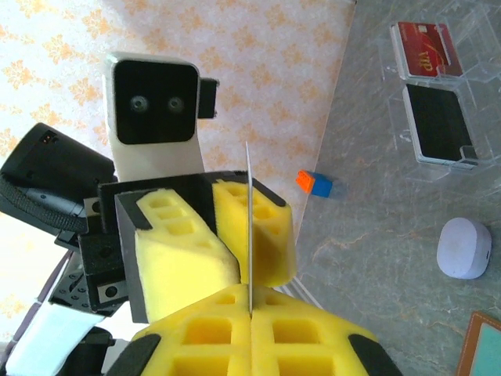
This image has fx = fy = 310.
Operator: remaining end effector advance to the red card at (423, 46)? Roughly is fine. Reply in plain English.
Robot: Projected onto the approach axis, the distance from the fingertips to the red card at (423, 46) comes to 290 mm.
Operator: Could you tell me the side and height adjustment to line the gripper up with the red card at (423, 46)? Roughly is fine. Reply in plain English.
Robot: To line the gripper up with the red card at (423, 46), it should move 182 mm right and 64 mm up.
